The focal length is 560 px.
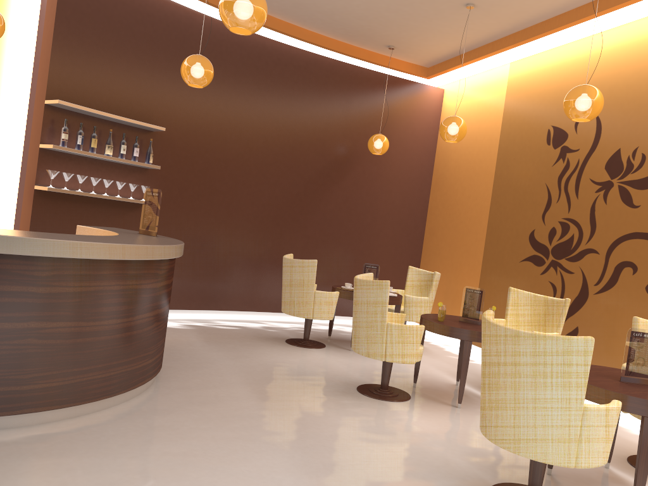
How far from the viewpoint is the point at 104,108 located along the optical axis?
6.19 m

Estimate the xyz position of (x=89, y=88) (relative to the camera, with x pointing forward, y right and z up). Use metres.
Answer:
(6.03, -2.52, 1.65)

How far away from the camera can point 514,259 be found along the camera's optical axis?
6.92m

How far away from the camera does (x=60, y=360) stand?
3311 millimetres

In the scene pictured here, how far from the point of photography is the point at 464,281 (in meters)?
7.80

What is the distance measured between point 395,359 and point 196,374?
66.0 inches

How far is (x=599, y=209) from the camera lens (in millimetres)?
5826

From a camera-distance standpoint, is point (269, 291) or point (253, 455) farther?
point (269, 291)

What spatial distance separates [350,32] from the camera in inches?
294

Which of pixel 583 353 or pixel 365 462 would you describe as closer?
pixel 583 353

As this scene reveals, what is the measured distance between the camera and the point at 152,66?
6.55 metres

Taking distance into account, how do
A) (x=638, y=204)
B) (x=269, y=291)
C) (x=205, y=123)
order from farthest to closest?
1. (x=269, y=291)
2. (x=205, y=123)
3. (x=638, y=204)

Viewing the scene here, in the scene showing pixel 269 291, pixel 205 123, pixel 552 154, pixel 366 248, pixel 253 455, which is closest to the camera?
pixel 253 455

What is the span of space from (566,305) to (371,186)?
3.79 m

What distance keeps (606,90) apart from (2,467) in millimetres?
6175

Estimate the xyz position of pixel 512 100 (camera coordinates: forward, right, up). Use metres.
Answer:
(7.29, 2.45, 1.85)

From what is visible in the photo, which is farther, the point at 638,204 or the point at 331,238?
the point at 331,238

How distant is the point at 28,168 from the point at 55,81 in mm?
934

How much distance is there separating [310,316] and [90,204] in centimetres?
273

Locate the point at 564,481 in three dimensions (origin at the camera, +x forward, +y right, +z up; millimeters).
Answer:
(3502, 1502, -1487)

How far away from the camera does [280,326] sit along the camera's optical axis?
7.50 meters

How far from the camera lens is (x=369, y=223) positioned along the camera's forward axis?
27.9 feet

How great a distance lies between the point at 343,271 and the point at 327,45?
10.6 feet
